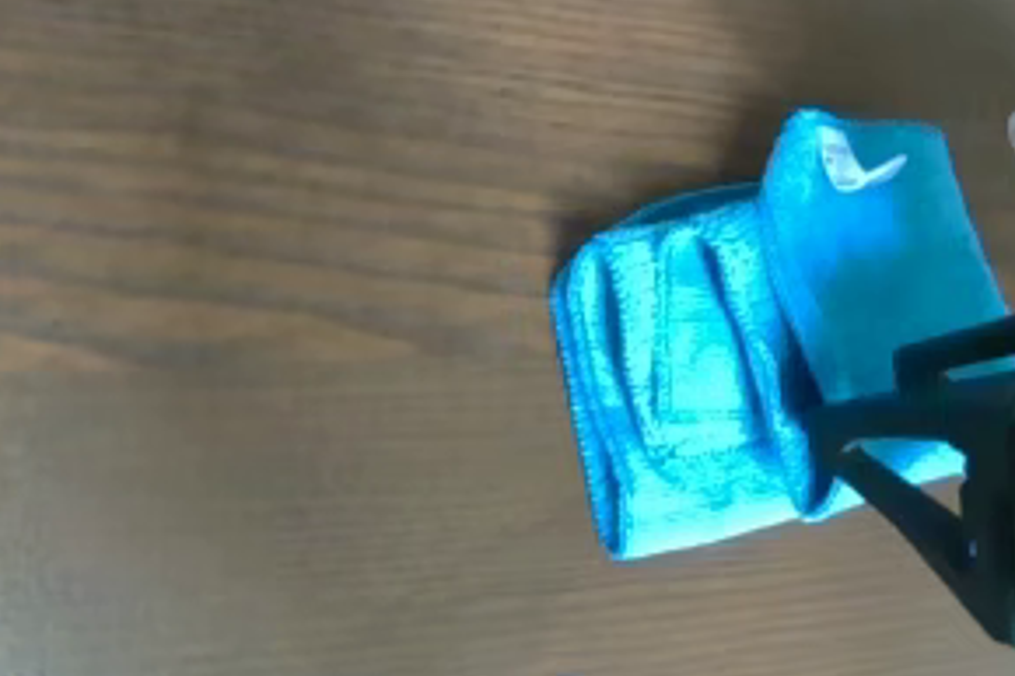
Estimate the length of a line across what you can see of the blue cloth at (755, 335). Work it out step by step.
Physical size ≈ 14.6 cm
Opposite edges: (572, 403), (979, 253)
Size in the image = √((979 - 572)² + (403 - 253)²) = 434 px
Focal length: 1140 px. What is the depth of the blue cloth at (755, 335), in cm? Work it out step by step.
Distance from the camera = focal length × physical size / size in the image = 1140 × 14.6 / 434 = 38.4 cm
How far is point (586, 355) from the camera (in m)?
0.359
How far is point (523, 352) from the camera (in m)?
0.366
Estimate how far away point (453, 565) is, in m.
0.344
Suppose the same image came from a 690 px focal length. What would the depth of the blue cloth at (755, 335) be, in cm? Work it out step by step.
Distance from the camera = focal length × physical size / size in the image = 690 × 14.6 / 434 = 23.2 cm
